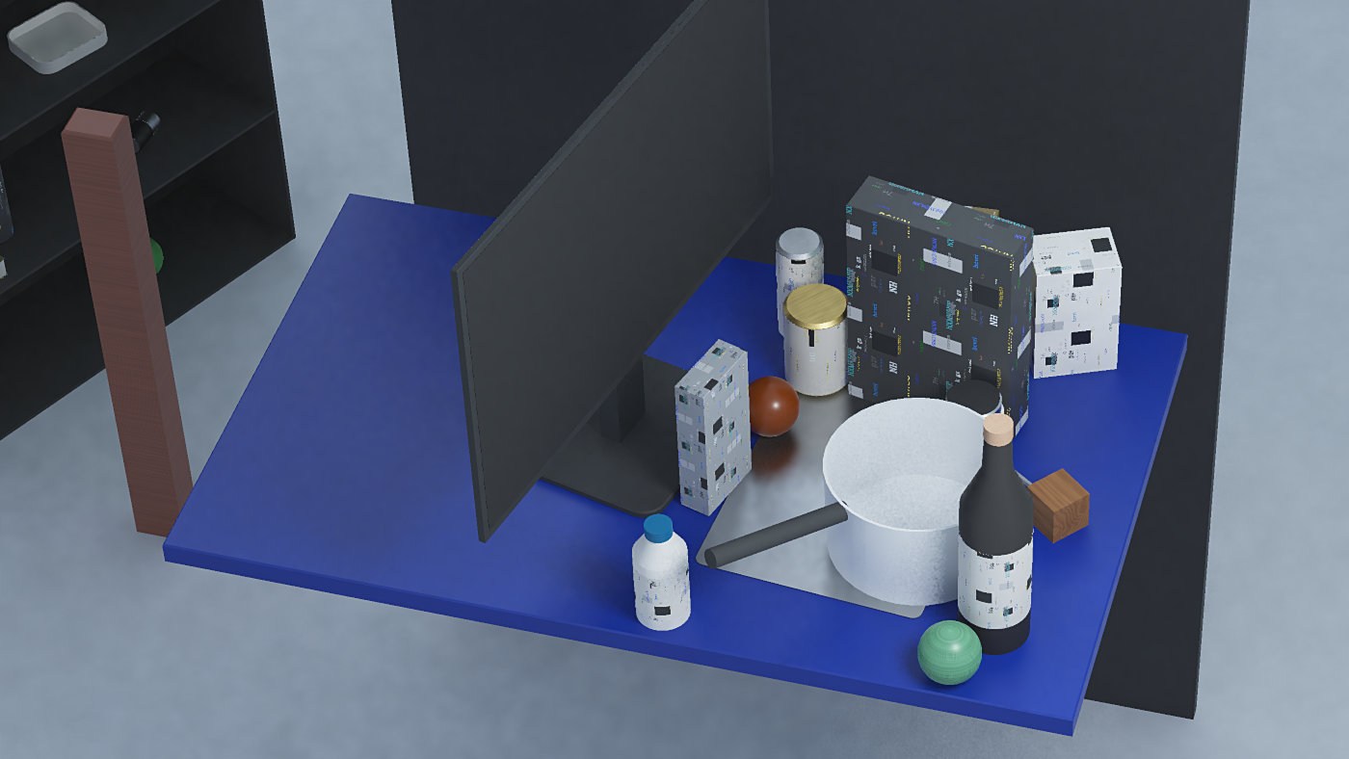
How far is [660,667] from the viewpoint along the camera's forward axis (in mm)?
5366

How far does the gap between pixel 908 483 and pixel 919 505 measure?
0.118ft

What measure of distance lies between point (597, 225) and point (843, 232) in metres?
0.76

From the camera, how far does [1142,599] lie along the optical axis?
5133 mm

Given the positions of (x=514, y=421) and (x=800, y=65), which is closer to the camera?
(x=514, y=421)

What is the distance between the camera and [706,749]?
206.97 inches

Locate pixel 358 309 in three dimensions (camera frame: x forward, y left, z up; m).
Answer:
(4.590, 0.363, 0.080)

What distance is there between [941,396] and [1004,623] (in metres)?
0.34

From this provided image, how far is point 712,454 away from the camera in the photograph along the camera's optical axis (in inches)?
168.22

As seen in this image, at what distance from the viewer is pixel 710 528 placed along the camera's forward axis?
4315mm

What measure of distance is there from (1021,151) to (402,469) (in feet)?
2.76

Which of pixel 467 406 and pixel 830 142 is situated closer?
pixel 467 406

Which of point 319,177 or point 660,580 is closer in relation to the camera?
point 660,580

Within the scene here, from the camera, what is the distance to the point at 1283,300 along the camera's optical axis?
229.89 inches

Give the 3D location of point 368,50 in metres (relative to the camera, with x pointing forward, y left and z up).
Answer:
(6.343, 0.486, 0.523)

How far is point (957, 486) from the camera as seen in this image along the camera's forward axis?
433.7 cm

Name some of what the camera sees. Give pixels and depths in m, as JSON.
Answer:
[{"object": "ball", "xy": [949, 652], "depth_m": 4.093}]

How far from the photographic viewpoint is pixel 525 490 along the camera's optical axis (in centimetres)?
419.9
